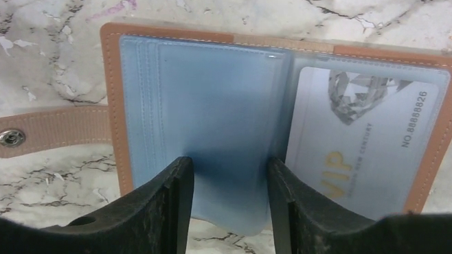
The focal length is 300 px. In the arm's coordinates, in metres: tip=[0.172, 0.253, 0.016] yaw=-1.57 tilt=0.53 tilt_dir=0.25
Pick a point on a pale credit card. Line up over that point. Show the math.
Pale credit card: pixel (365, 114)
Spot straight below the gripper: (229, 163)
Gap right in the picture ≈ 0.061 m
Gap up in the picture ≈ 0.028 m
Picture right, in the arm's axes = (cos(yaw), sin(yaw)) = (cos(-1.57), sin(-1.57)) = (0.001, -1.000)
Picture up, in the arm's axes = (-sin(yaw), cos(yaw)) = (1.000, 0.001)
Move = gap right · picture right + gap up · picture up = 0.061 · (0.001, -1.000) + 0.028 · (1.000, 0.001) = (0.028, -0.061) m
New position = tip + move = (0.172, 0.253) + (0.028, -0.061) = (0.200, 0.192) m
Distance to move = √(0.028² + (-0.061)²) = 0.067 m
Lined up before moving (within 0.02 m)? 0.067 ≥ 0.02, so no
